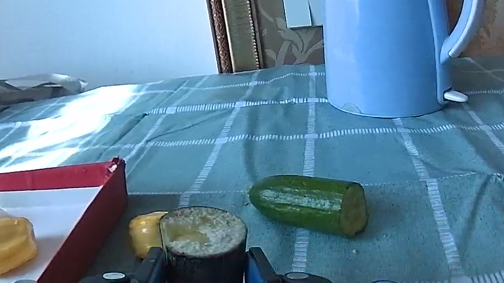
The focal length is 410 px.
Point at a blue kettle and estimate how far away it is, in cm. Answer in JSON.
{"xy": [389, 46], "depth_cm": 36.3}
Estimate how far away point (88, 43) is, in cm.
82.7
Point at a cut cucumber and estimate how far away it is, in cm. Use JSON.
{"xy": [332, 206], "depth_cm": 22.3}
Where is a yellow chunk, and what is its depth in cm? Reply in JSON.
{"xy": [2, 245], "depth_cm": 25.0}
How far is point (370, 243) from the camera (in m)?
0.22
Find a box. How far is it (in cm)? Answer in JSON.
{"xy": [72, 235], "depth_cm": 22.5}
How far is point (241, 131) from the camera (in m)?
0.42
